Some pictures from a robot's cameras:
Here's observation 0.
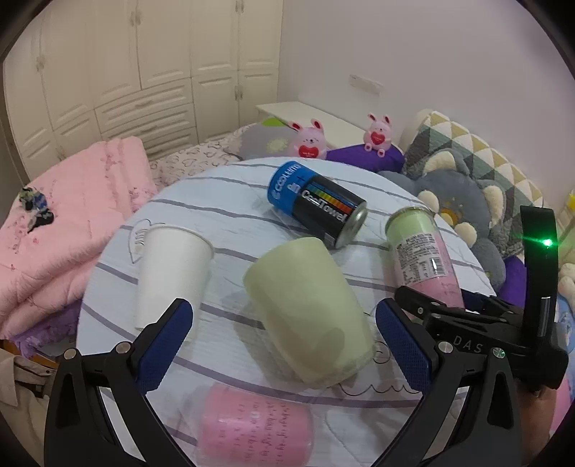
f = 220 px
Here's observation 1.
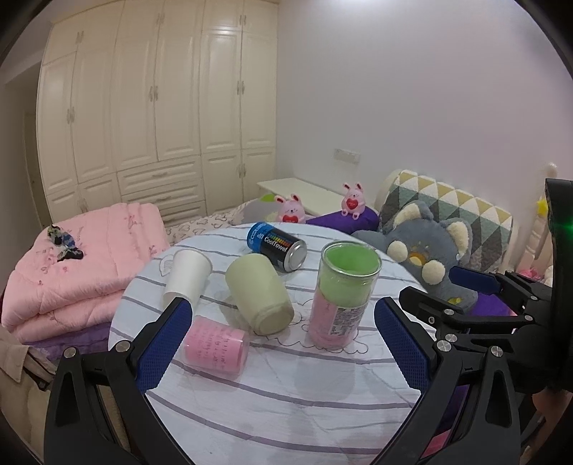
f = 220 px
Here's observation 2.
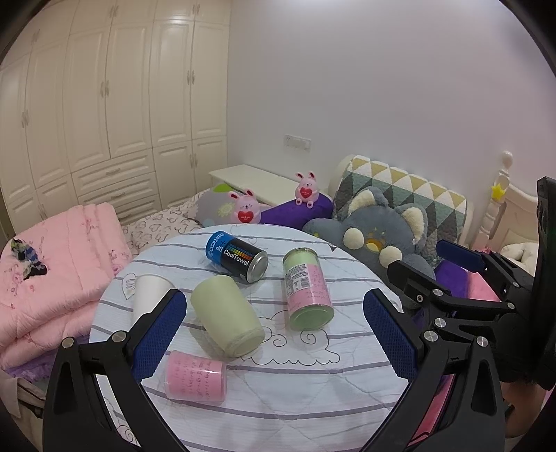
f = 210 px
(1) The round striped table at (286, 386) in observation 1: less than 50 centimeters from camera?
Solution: yes
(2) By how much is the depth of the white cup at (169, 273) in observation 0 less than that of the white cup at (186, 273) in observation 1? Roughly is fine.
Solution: 16 centimeters
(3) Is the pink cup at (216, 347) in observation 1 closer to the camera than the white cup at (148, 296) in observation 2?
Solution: yes
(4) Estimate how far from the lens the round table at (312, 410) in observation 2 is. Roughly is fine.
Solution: 19 centimeters
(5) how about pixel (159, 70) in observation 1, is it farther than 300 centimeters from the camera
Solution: no
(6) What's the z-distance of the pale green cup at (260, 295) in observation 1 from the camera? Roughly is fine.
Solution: 27 centimeters
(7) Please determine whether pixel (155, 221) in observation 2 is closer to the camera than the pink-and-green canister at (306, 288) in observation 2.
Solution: no
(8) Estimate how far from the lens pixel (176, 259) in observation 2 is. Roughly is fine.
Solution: 42 centimeters
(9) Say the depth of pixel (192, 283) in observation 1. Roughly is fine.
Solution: 31 centimeters
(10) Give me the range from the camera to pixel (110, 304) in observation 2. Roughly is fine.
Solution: 30 centimeters
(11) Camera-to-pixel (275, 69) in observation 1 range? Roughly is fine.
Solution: 176 centimeters
